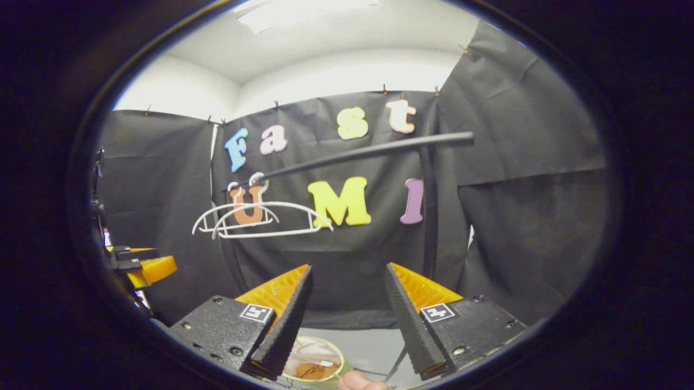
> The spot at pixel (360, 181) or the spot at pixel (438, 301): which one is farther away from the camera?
spot at pixel (360, 181)
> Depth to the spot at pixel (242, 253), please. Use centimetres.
100.3
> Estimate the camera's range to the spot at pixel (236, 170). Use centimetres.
99.9
